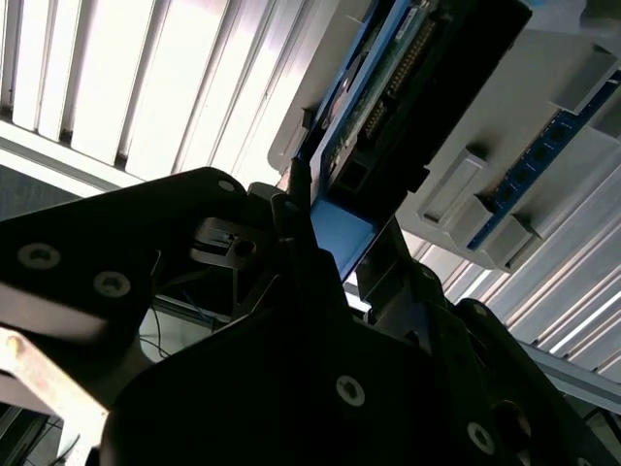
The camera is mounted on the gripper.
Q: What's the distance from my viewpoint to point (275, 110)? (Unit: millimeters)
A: 255 millimeters
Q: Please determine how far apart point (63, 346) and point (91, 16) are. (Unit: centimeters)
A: 23.9 centimeters
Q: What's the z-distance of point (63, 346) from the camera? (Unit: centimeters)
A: 6.3 centimeters
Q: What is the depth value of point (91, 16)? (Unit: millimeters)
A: 227 millimeters
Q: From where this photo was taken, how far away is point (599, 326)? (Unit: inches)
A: 13.7 inches
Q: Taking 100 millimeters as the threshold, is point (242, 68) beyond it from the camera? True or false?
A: true
